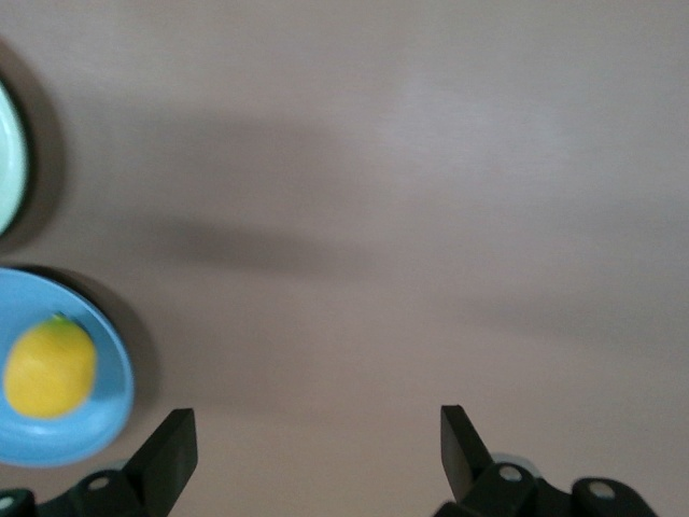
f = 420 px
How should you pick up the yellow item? Close the fingers gently around its sides and lift it straight up so the dish doesn't tip.
I'm wondering how far the spot at (87, 433) is from the blue plate @ (110, 422). (in mm) 29 mm
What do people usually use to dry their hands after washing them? A towel
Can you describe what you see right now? I see a plain greyish surface with a yellow lemon-like item on a blue dish at the left, part of a pale green dish above it, and my two black gripper fingers at the bottom.
The spot at (196, 474) or the spot at (30, 173): which one is farther away from the camera? the spot at (196, 474)
From where this photo was taken, how far away is the lemon @ (48, 368)? (in mm) 335 mm
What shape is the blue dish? The blue dish is round.
How far away does the blue plate @ (110, 422) sit from the point where this was shot? (in mm) 392 mm
